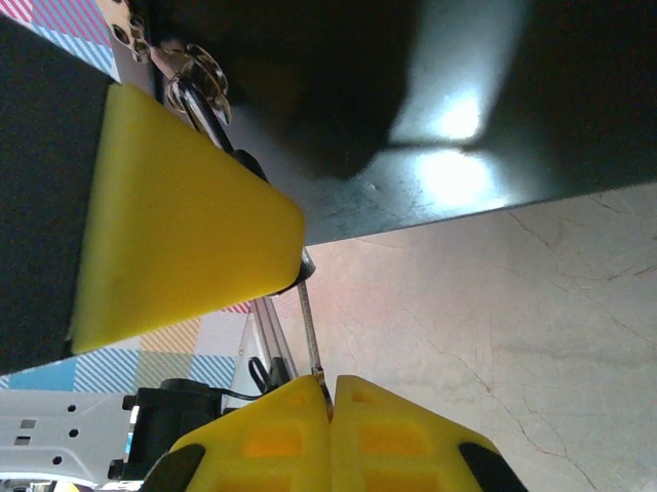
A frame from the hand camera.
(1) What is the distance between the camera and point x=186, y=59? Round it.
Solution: 9 cm
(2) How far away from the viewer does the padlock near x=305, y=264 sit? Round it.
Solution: 8 cm
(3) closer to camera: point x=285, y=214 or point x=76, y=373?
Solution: point x=285, y=214
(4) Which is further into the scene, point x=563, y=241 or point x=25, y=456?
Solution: point x=25, y=456
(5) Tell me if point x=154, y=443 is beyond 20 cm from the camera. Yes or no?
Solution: yes
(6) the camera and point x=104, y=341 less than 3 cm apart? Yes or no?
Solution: no
